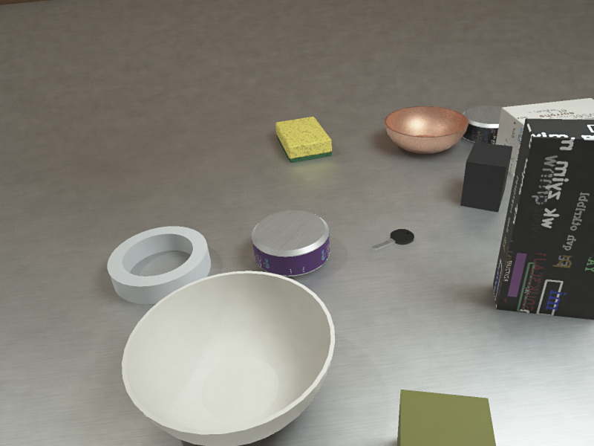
The bowl at (x=425, y=126) has a depth from the camera of 78 cm.
In this image, the depth of the block at (x=485, y=176) is roughly 57 cm.
The direct distance between the block at (x=485, y=176) and the bowl at (x=425, y=126) works out to 24 cm.
